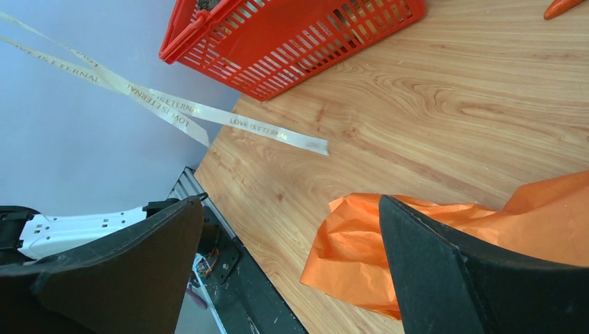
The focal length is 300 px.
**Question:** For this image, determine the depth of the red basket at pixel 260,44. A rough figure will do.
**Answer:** 52 cm.

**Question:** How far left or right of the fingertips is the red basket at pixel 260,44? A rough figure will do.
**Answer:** 5 cm to the left.

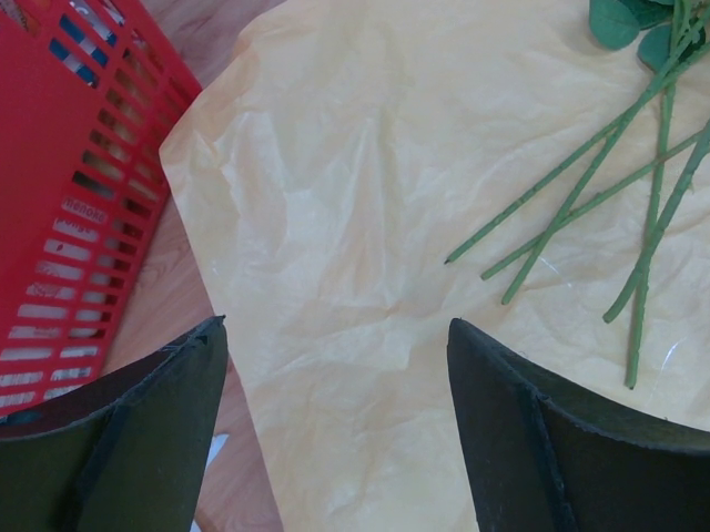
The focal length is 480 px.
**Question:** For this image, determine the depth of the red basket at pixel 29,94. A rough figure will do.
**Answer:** 26 cm.

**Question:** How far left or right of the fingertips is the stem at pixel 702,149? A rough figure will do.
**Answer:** 23 cm to the right.

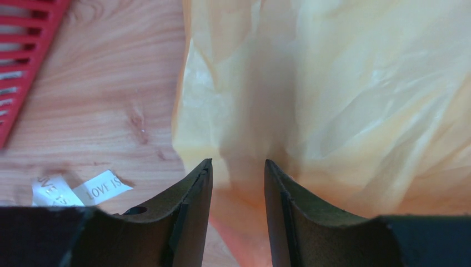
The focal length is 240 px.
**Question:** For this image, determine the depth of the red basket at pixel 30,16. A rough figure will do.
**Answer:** 16 cm.

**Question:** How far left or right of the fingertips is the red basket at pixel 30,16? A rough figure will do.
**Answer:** 14 cm to the left.

